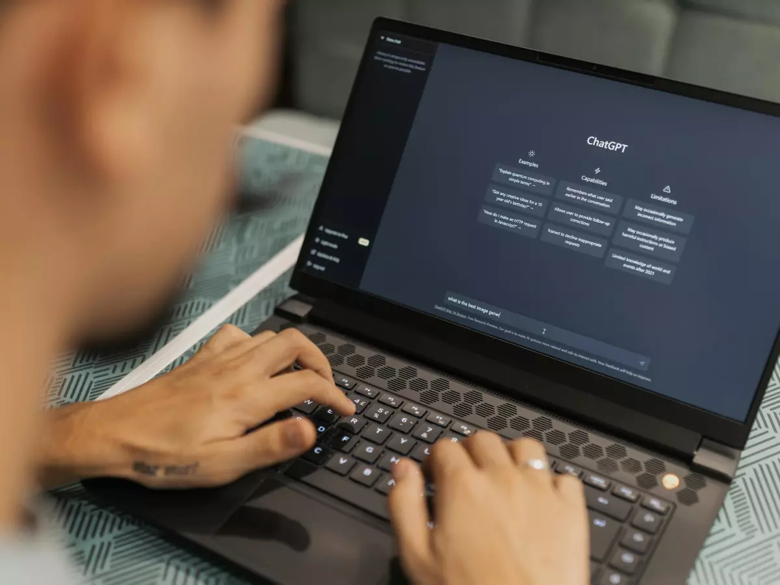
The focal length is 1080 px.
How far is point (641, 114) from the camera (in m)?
0.722
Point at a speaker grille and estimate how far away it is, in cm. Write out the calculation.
Location: (507, 416)
Endpoints: (301, 328), (701, 496)
Size in the image = √((701 - 301)² + (496 - 328)²) = 434 px
Physical size ≈ 29.0 cm
Depth = focal length · physical size / size in the image = 1080 · 29.0 / 434 = 72.2 cm
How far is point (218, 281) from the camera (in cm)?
90.2
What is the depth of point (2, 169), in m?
0.441
